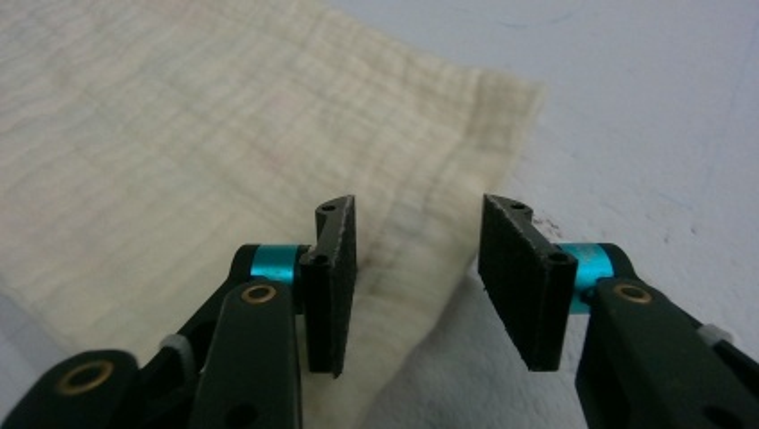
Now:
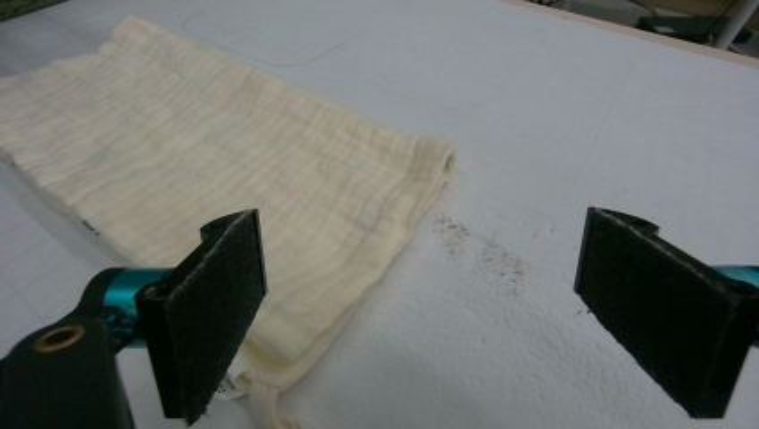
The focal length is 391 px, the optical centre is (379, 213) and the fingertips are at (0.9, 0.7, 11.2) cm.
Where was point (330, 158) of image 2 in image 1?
[340, 104]
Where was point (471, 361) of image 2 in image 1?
out of view
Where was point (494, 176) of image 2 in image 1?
[595, 135]
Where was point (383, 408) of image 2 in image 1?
out of view
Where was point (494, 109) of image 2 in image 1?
[585, 29]
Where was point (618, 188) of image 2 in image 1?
out of view
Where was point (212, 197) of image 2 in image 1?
[148, 171]
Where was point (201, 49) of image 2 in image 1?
out of view
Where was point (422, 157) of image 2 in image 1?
[491, 108]
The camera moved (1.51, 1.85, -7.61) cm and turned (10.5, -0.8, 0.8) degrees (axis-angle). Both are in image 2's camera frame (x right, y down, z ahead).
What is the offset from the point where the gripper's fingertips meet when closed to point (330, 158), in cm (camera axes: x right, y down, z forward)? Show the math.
Same point in image 1: (340, 104)
Lens distortion: small
With the camera's turn undone = (340, 104) rotated by (-10.5, 0.8, -0.8) degrees = (346, 179)
Parallax in y = 179 - 158 = 21 px
Pixels from centre = 179 - 213 = -34 px
Depth = (focal length * move down - pixels from centre * move ahead) / parallax = (391 * 1.85 - (-34) * (-7.61)) / 21 = (723.35 - 258.74) / 21 = 464.61 / 21 = 22.1 cm
Right of the camera = (x - centre x) * depth / focal length = (330 - 379) * 22.1 / 391 = -2.8 cm
Down from the camera = (y - centre y) * depth / focal length = (158 - 213) * 22.1 / 391 = -3.1 cm
From the fingertips = (right, down, depth) - fingertips = (-2.8, -3.1, 22.1) - (0.9, 0.7, 11.2) = (-3.7, -3.8, 10.9) cm
Is that point where the fingertips would close? no
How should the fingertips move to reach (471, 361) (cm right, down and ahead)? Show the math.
Same point in image 1: out of view, so can't triangulate
Depth by eye: about 14.8 cm
Right of the camera = (x - centre x) * depth / focal length = (471 - 379) * 14.8 / 391 = 3.5 cm
Down from the camera = (y - centre y) * depth / focal length = (361 - 213) * 14.8 / 391 = 5.6 cm
From the fingertips = (right, down, depth) - fingertips = (3.5, 5.6, 14.8) - (0.9, 0.7, 11.2) = (2.6, 4.9, 3.6) cm
Is that point where the fingertips would close? no
